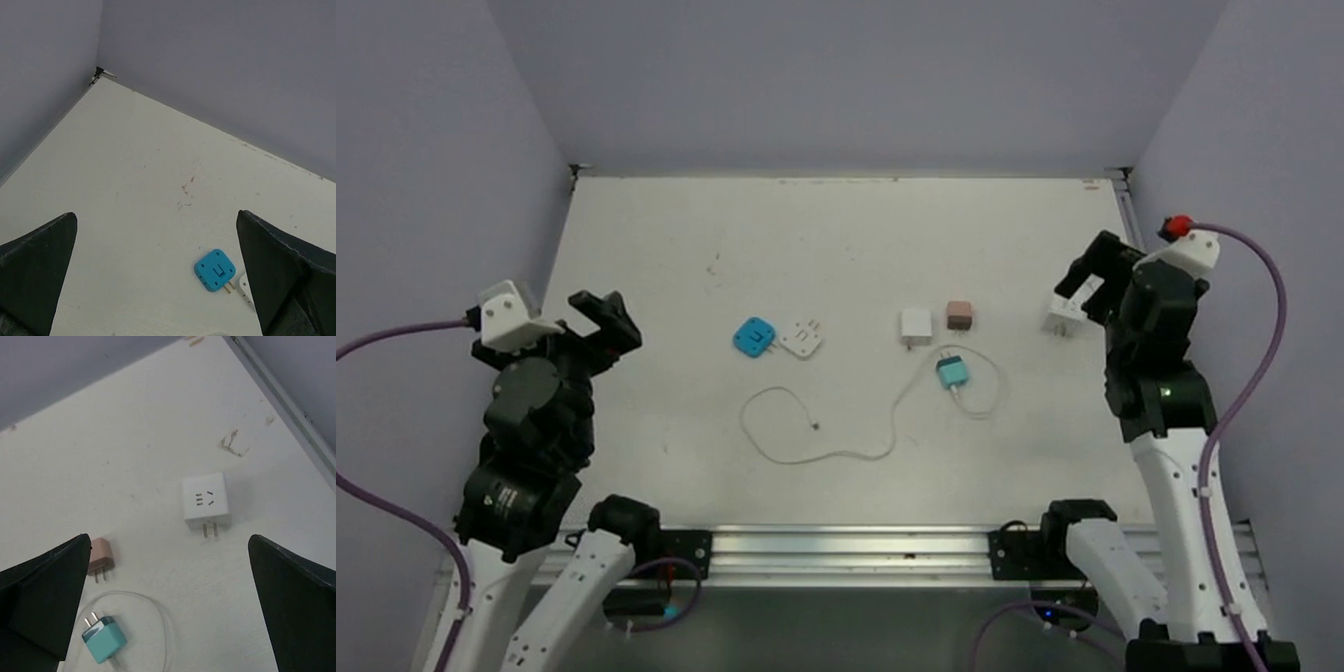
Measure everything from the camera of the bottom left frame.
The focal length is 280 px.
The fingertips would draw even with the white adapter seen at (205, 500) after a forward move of 14.5 cm.
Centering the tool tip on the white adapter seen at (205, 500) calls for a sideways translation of 4.4 cm right.
